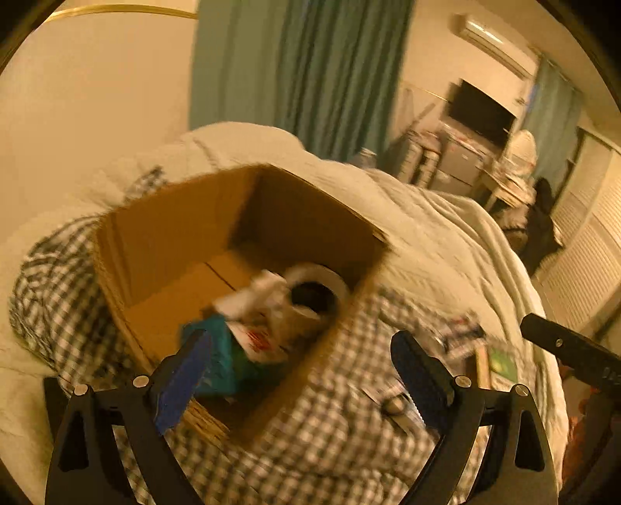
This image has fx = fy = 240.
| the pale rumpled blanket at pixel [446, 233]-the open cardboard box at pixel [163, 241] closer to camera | open cardboard box |
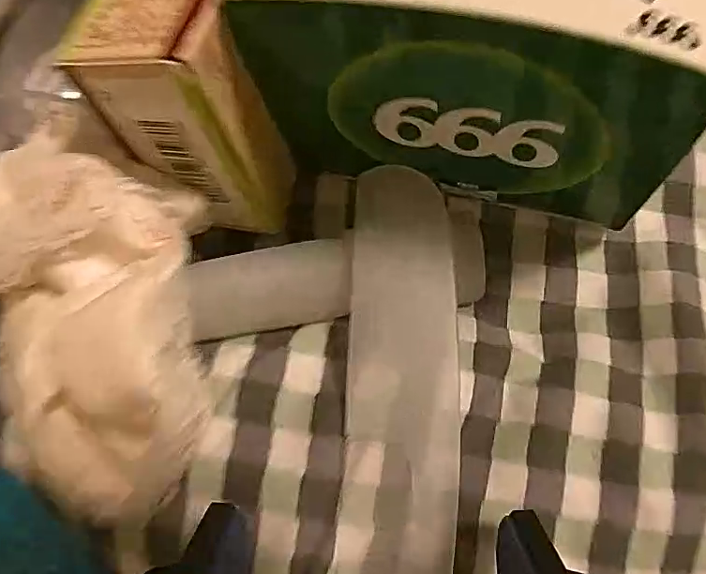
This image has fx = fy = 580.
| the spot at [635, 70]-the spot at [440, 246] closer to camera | spot at [635, 70] |
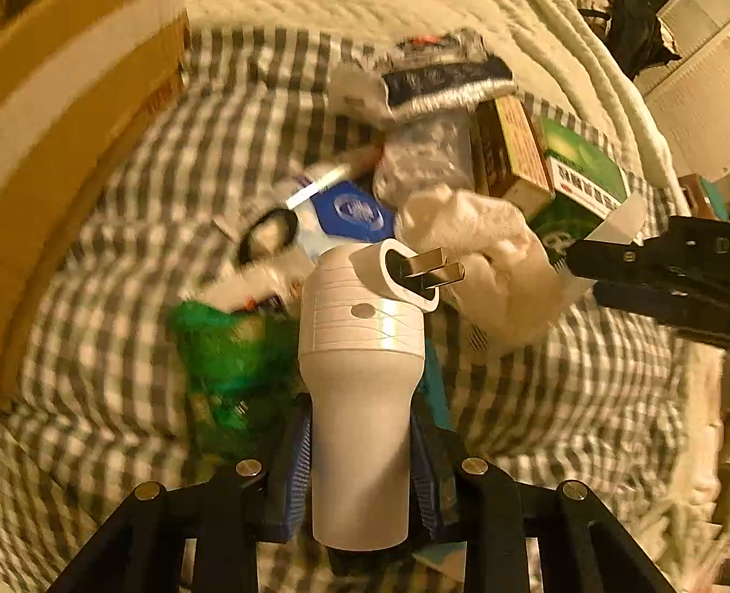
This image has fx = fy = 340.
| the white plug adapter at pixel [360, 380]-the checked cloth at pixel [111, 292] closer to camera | white plug adapter |
